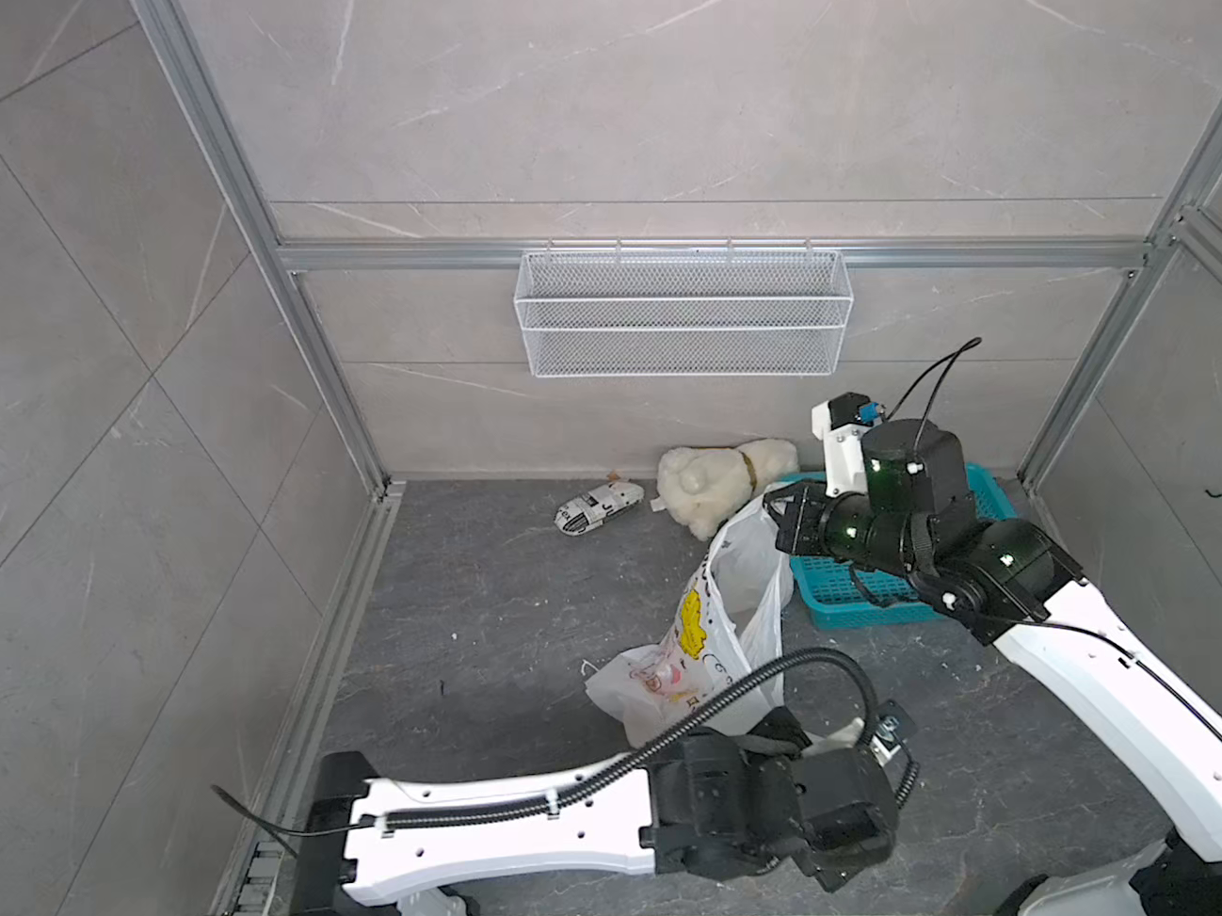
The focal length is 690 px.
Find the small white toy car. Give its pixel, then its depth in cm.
(587, 511), 113.7 cm
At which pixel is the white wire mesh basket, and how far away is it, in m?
(788, 320), 0.903 m
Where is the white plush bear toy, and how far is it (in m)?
(700, 488), 1.064 m
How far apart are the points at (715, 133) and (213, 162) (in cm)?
60.5
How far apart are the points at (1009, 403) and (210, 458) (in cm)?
117.7
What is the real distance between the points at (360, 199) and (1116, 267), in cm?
103.5
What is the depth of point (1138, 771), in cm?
44.6
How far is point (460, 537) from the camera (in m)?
1.147
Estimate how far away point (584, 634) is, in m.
1.034
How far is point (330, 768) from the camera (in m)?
0.430
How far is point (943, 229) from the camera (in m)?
0.923
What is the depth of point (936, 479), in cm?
48.5
